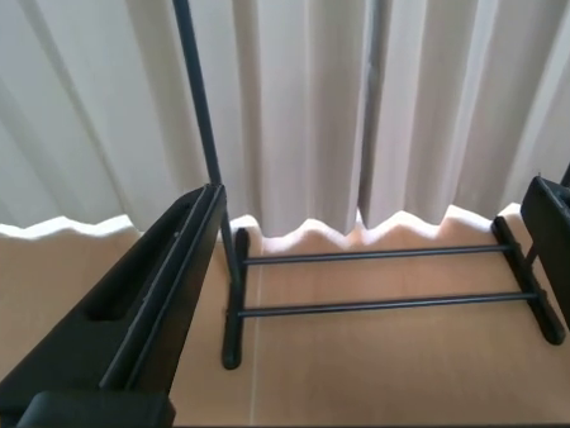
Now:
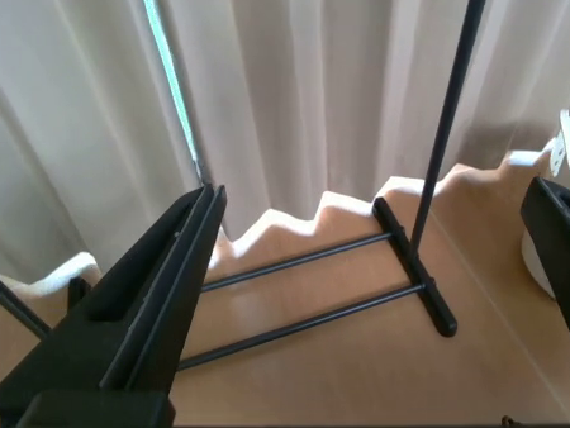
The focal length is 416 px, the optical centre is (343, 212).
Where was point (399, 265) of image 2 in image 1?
[511, 274]
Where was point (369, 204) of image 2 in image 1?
[489, 221]
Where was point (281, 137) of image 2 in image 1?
[433, 143]
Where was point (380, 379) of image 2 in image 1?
[486, 364]
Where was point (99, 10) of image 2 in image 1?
[337, 22]
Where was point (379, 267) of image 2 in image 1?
[493, 274]
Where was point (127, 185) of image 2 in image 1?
[304, 161]
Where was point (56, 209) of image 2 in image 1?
[251, 169]
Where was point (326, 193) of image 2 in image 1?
[451, 206]
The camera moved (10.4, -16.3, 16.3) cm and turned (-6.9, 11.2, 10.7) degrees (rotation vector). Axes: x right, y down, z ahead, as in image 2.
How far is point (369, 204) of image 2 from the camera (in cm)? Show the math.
Match in image 1: (489, 221)
Lens distortion: small
With the camera's turn undone = (489, 221) rotated by (6.9, -11.2, -10.7) degrees = (398, 153)
Disparity in y = 153 - 204 = -51 px
Pixels from centre = 153 - 212 = -59 px
Depth = (focal length * move down - pixels from centre * move ahead) / disparity = (416 * (-16.3) - (-59) * 16.3) / (-51) = (-6780.8 - (-961.7)) / (-51) = -5819.1 / (-51) = 114.1 cm
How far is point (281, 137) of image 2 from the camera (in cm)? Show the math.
Match in image 1: (433, 143)
Lens distortion: small
With the camera's turn undone = (433, 143) rotated by (6.9, -11.2, -10.7) degrees = (333, 84)
Disparity in y = 84 - 137 = -53 px
Pixels from centre = 84 - 212 = -128 px
Depth = (focal length * move down - pixels from centre * move ahead) / disparity = (416 * (-16.3) - (-128) * 16.3) / (-53) = (-6780.8 - (-2086.4)) / (-53) = -4694.4 / (-53) = 88.6 cm
